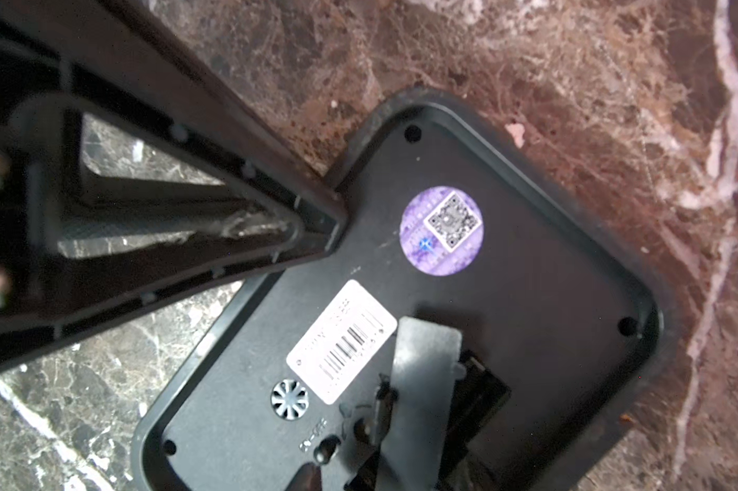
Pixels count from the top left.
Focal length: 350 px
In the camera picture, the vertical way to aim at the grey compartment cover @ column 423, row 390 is up.
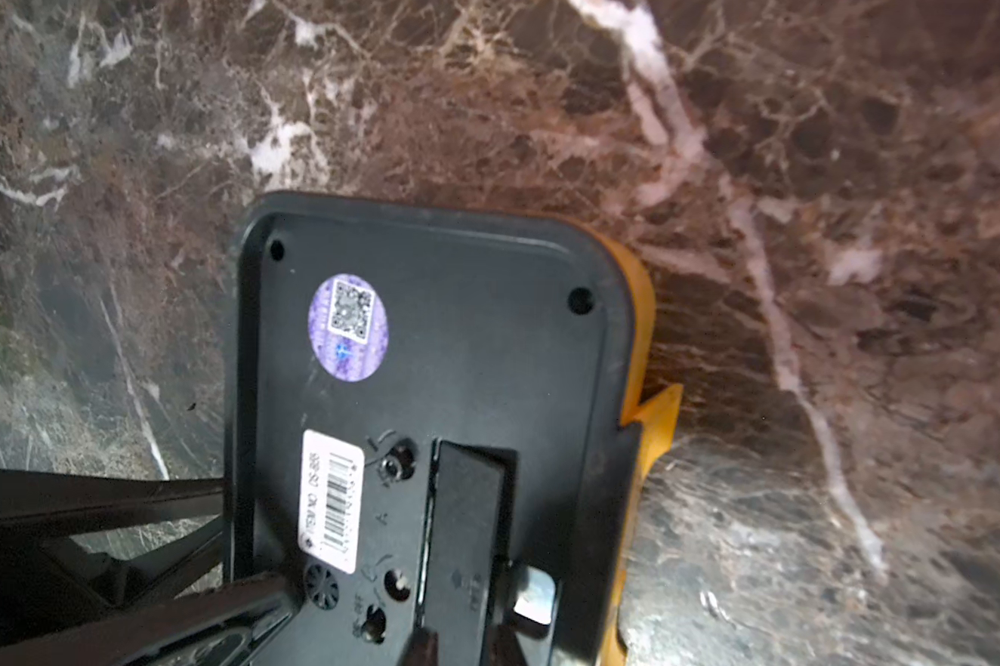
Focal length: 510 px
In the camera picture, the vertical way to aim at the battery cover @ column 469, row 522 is up.
